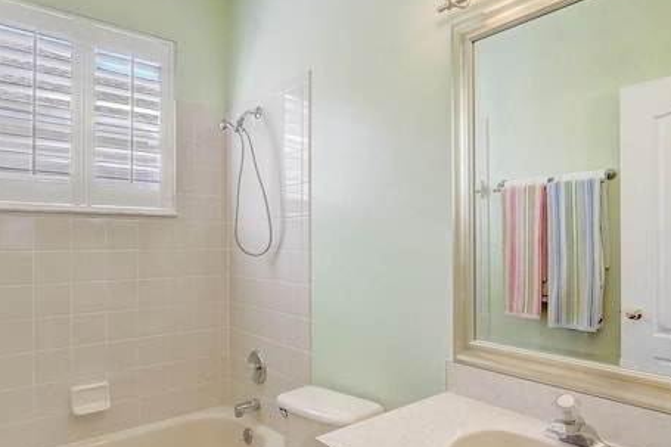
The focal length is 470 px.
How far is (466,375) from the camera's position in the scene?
137 centimetres

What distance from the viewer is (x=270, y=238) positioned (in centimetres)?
229

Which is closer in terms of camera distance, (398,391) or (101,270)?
(398,391)

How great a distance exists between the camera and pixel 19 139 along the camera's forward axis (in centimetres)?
200

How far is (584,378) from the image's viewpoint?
113cm

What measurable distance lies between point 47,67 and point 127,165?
1.76 ft

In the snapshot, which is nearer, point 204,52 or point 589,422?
point 589,422

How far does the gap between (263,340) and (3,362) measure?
1.12 m

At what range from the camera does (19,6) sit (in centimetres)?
201

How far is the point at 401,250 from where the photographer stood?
1.61 metres

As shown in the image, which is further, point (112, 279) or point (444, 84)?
point (112, 279)

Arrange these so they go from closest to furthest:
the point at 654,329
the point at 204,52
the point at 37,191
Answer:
the point at 654,329 < the point at 37,191 < the point at 204,52

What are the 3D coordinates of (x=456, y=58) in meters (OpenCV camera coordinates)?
(0.37, -0.50, 1.43)

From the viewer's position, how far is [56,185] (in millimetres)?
2097

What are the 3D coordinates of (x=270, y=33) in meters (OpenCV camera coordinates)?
(-0.32, -0.94, 2.31)

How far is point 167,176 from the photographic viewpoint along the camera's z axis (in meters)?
2.42

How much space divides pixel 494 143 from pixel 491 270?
0.37m

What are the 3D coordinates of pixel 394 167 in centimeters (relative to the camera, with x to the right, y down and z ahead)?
(21, -20, 164)

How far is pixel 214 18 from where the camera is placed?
2615mm

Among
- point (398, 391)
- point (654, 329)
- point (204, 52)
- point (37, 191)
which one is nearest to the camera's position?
point (654, 329)

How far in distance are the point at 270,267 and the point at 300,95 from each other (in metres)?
0.83

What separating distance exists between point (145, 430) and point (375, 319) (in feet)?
4.56

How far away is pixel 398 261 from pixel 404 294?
0.37 feet
